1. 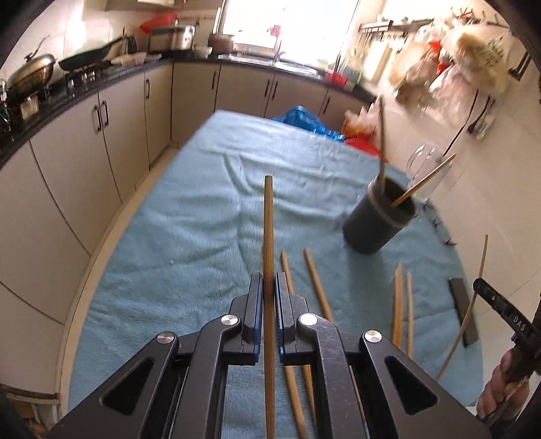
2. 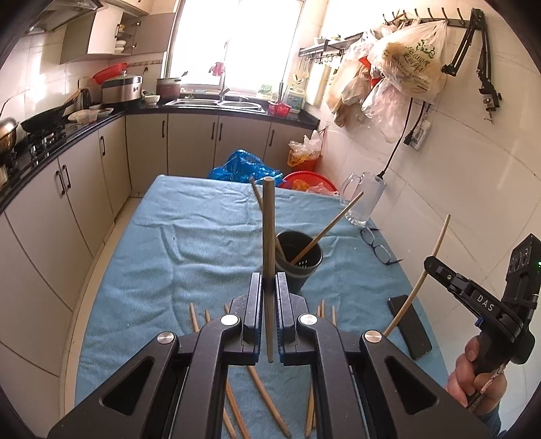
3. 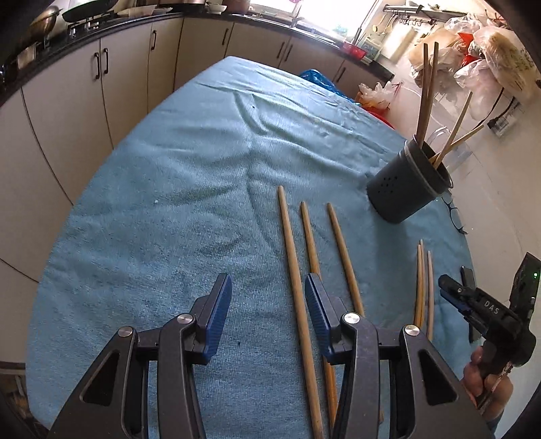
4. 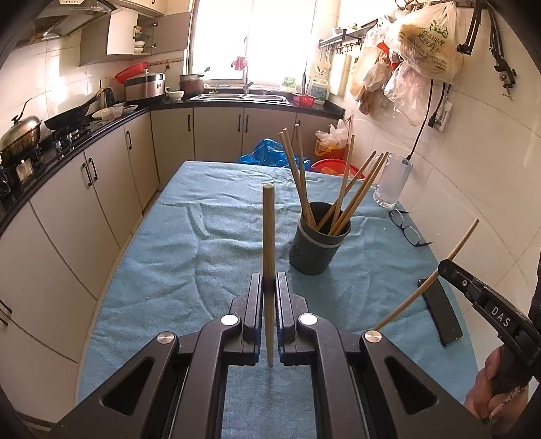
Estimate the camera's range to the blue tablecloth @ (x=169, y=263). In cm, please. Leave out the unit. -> 31.9
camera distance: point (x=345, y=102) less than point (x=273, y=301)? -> Nope.
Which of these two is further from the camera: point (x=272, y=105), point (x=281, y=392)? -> point (x=272, y=105)
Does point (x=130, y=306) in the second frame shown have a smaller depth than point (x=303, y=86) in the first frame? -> Yep.
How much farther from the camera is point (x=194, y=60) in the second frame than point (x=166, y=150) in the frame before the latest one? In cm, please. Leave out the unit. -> 120.1
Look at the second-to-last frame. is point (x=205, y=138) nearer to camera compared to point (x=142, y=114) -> Yep.
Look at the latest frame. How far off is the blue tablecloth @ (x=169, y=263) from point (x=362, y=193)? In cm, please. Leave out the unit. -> 33.2
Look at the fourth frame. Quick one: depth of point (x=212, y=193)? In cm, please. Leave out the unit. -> 48.9
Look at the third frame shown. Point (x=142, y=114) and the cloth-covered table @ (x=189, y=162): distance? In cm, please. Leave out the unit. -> 125.4
